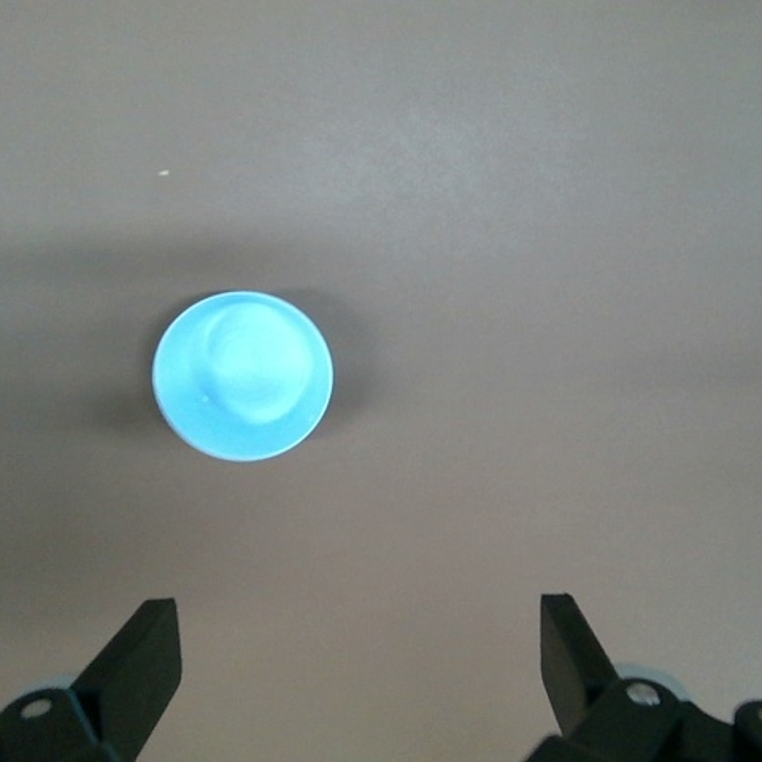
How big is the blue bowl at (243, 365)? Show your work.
Real size ≈ 12.2 cm
Edges: (153, 377), (332, 377)
Size in the image = 332 − 153 = 179 px
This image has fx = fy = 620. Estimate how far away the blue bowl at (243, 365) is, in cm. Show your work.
Depth = focal length × real size / size in the image = 620 × 12.2 / 179 = 42.3 cm
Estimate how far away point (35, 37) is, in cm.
37.9
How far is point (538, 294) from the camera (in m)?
0.47
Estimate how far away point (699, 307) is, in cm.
49.3
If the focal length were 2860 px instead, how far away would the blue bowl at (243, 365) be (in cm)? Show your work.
Depth = focal length × real size / size in the image = 2860 × 12.2 / 179 = 194.9 cm
